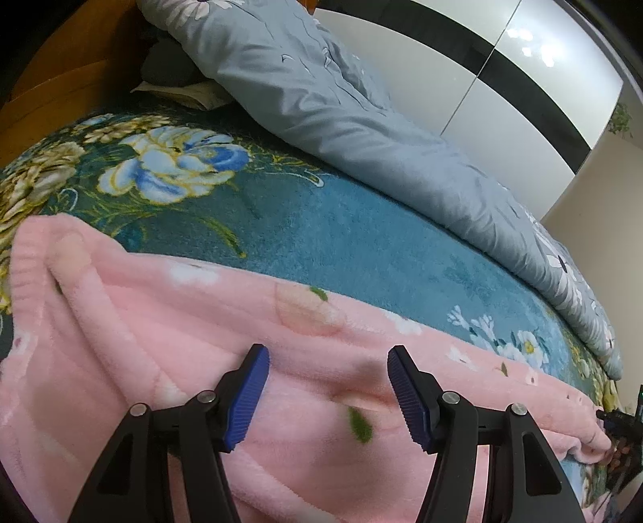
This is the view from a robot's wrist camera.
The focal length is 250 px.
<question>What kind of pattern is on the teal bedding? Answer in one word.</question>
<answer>Floral</answer>
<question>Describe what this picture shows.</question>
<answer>Two black gripper jaws with blue inner pads are in front of a bed with a pink fuzzy blanket, teal flowered bedding and a rolled or bunched grey-blue cover, with glossy white and black panels behind it.</answer>
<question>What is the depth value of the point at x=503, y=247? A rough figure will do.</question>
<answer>approx. 33 centimetres</answer>
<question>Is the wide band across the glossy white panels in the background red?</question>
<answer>No, the band is black.</answer>
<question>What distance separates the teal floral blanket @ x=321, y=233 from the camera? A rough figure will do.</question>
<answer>approx. 23 centimetres</answer>
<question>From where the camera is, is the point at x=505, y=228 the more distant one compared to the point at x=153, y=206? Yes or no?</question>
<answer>yes</answer>
